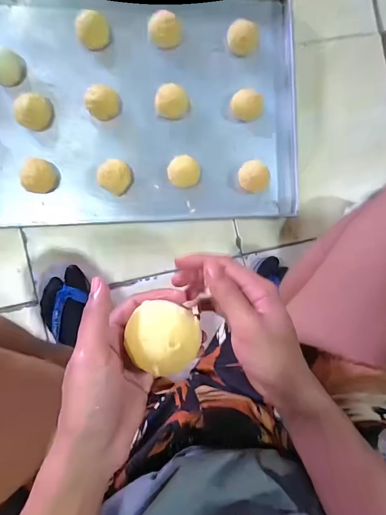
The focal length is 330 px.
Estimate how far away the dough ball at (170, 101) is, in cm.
63.1
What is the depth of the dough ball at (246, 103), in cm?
64.4
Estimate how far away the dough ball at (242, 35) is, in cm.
64.9
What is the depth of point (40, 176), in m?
0.567
